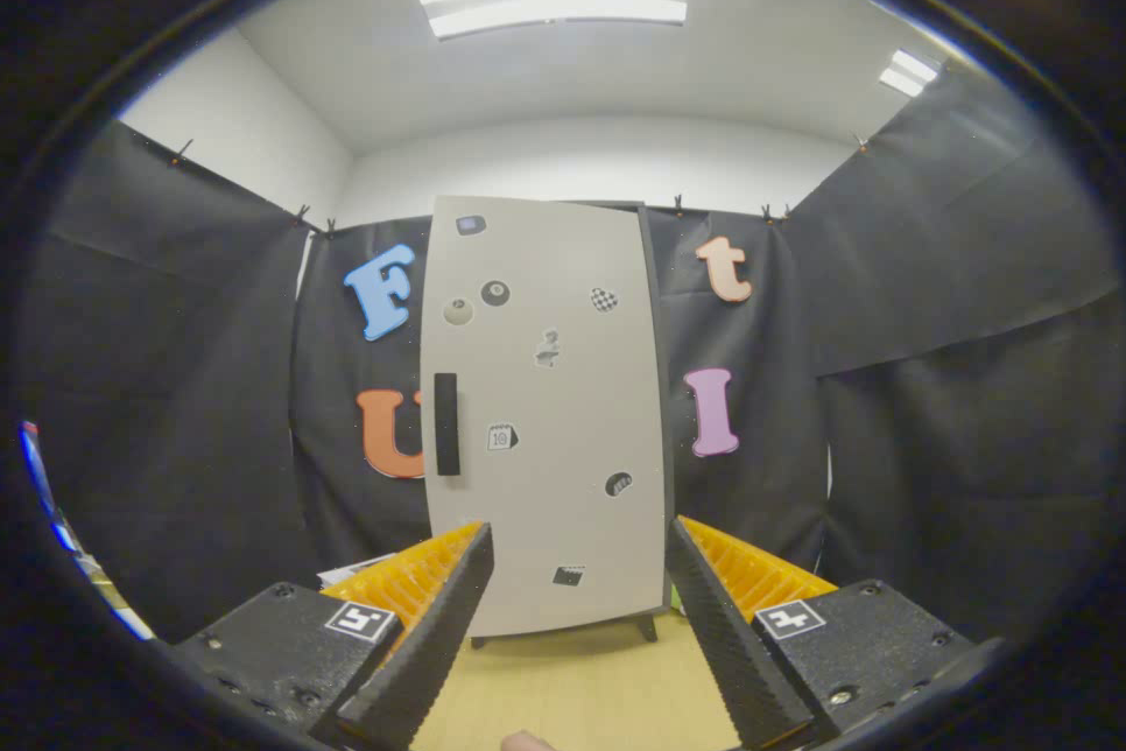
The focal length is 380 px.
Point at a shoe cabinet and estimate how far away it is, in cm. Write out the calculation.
Position in the image: (547, 419)
Opposite edges: (421, 421), (659, 400)
Span in the image = √((659 − 421)² + (421 − 400)²) = 239 px
True span ≈ 32.7 cm
Depth = focal length × true span / span in the image = 380 × 32.7 / 239 = 52.0 cm
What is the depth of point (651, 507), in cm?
50.3
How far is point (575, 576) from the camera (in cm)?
46.0
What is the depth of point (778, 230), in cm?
110.8
